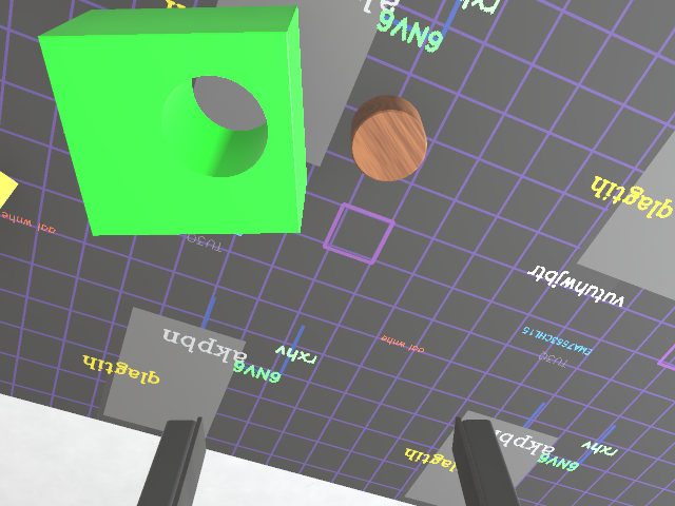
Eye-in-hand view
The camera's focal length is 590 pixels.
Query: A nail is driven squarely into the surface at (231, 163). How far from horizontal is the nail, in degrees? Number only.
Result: 0
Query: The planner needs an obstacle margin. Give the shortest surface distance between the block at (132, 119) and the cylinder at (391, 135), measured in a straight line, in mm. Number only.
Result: 25
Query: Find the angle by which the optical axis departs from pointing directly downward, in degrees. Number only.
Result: 32
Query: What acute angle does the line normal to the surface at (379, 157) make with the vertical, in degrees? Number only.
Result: 0
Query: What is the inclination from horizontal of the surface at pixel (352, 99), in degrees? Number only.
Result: 0
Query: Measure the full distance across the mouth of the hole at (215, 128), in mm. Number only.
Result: 46
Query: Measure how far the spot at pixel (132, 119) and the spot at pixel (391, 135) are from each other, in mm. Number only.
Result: 121
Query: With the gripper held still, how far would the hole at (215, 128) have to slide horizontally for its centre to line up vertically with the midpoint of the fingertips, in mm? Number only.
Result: 60
